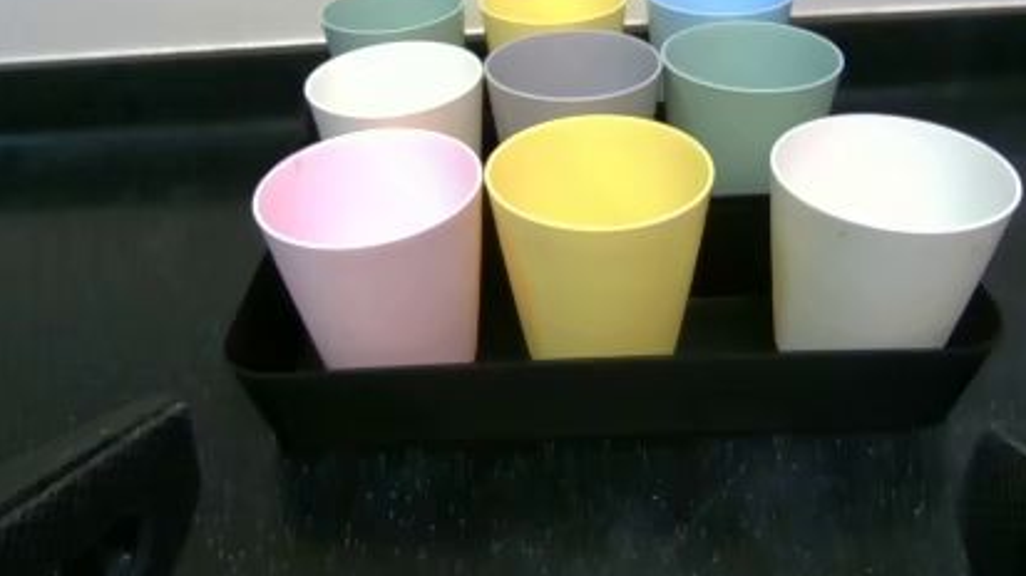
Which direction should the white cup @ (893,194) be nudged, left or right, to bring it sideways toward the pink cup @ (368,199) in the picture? Left.
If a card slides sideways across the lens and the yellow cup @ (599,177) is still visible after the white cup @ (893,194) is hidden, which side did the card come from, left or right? Right.
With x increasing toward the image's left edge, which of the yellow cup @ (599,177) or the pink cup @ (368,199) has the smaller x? The yellow cup.
